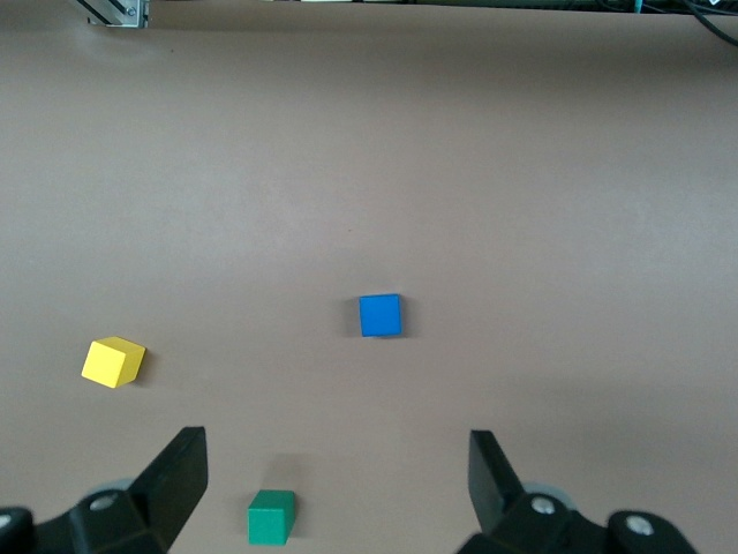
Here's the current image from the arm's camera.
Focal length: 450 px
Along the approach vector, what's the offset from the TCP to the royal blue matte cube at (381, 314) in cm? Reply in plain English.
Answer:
The royal blue matte cube at (381, 314): 39.1 cm.
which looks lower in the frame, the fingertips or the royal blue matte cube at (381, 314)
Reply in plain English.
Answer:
The fingertips are lower in the frame.
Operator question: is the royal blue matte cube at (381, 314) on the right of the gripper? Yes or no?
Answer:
Yes.
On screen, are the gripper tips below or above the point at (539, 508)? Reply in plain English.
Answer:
In the image, the gripper tips are above the point at (539, 508).
